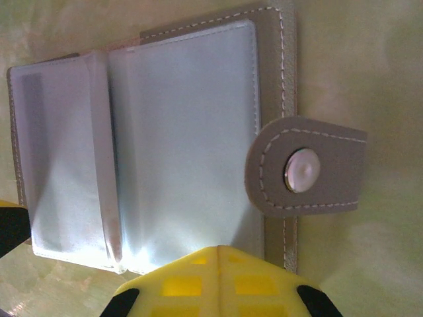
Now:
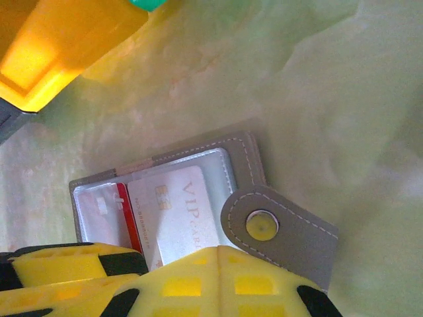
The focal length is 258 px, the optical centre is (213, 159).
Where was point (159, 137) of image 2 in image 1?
[153, 10]
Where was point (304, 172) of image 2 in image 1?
[349, 55]
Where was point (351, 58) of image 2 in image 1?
out of view
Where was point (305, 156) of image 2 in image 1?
[355, 35]
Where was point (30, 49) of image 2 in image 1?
out of view
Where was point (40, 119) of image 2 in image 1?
out of view
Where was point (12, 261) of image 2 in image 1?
out of view
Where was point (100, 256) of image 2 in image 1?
moved
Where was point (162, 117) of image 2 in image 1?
out of view
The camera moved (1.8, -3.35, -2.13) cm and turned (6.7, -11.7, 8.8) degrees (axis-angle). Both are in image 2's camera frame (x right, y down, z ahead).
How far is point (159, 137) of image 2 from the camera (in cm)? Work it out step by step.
Same point in image 1: (153, 10)
Lens distortion: small
With the camera's turn undone = (153, 10) rotated by (-6.7, 11.7, -8.8) degrees = (191, 58)
Shift in y = 58 − 137 = -79 px
Pixels from centre = 58 − 159 = -101 px
Depth = (focal length × move down − pixels from centre × move ahead) / shift = (258 × (-3.35) − (-101) × (-2.13)) / (-79) = (-864.3 − 215.13) / (-79) = -1079.43 / (-79) = 13.7 cm
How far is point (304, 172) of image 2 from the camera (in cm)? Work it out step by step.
Same point in image 1: (349, 55)
Lens distortion: small
With the camera's turn undone = (349, 55) rotated by (-6.7, 11.7, -8.8) degrees = (398, 52)
Shift in y = 52 − 172 = -120 px
Pixels from centre = 52 − 159 = -107 px
Depth = (focal length × move down − pixels from centre × move ahead) / shift = (258 × (-3.35) − (-107) × (-2.13)) / (-120) = (-864.3 − 227.91) / (-120) = -1092.21 / (-120) = 9.1 cm
